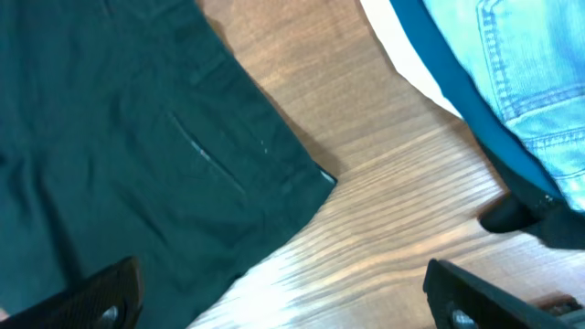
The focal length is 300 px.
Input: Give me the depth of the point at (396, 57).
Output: 29.4 cm.
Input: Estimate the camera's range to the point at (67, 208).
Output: 39.0 cm.
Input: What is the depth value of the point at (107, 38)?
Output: 34.3 cm.
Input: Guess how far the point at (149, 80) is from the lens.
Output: 34.3 cm.
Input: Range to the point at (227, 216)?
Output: 35.4 cm.
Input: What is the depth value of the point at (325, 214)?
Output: 33.9 cm.
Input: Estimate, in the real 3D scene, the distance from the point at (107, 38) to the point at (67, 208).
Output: 22.7 cm.
